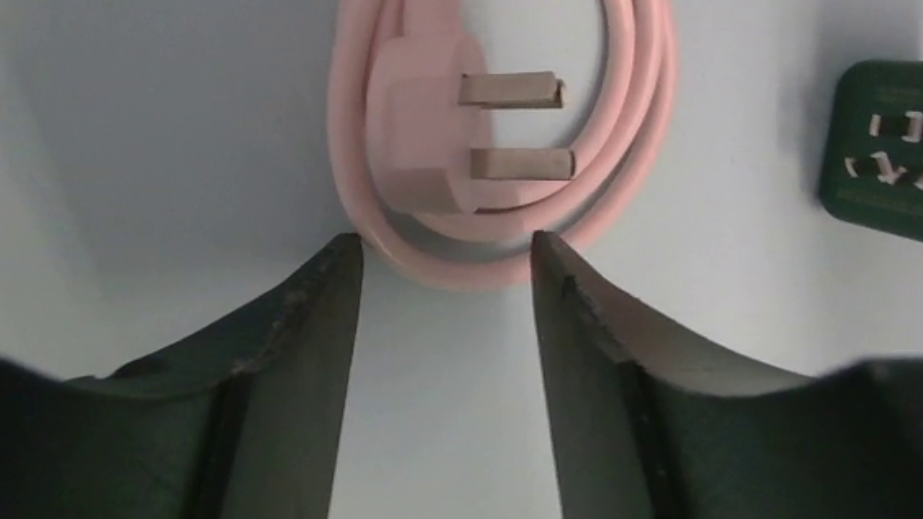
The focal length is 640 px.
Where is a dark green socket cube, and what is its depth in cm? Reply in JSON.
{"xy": [900, 155], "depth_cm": 20.4}
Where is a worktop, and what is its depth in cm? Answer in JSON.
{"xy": [133, 18], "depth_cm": 12.0}
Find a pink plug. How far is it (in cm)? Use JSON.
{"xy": [419, 125], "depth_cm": 12.2}
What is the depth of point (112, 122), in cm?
12.2
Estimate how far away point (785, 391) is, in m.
0.041
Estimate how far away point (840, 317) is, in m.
0.249
